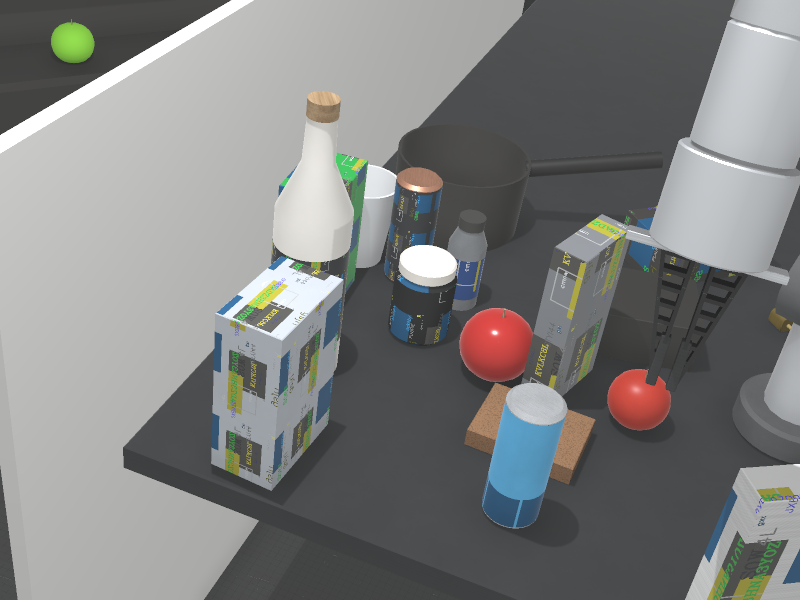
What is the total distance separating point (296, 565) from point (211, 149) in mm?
835

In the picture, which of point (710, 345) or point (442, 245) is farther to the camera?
point (442, 245)

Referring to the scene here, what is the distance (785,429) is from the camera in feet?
3.530

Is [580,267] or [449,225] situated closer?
[580,267]

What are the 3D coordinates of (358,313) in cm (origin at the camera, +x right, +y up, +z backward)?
(-4.7, -1.5, -120.8)

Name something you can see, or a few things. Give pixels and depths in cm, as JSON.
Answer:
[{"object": "bottle", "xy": [468, 257], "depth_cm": 119.4}, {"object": "can", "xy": [523, 454], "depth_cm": 91.2}]

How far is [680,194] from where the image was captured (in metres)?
0.662

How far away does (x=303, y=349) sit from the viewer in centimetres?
92.0

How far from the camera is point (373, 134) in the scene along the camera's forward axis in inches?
71.21

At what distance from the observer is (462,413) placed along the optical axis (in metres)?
1.089

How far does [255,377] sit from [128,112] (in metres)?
0.322

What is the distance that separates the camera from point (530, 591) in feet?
2.991

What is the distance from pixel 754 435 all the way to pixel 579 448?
0.646 feet

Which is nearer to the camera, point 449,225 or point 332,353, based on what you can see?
point 332,353

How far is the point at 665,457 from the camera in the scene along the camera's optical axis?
1.072 meters

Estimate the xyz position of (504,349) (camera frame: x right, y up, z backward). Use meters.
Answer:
(0.107, -0.051, -1.091)

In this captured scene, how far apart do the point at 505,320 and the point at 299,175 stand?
271 mm

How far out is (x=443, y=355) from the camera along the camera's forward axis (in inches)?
45.83
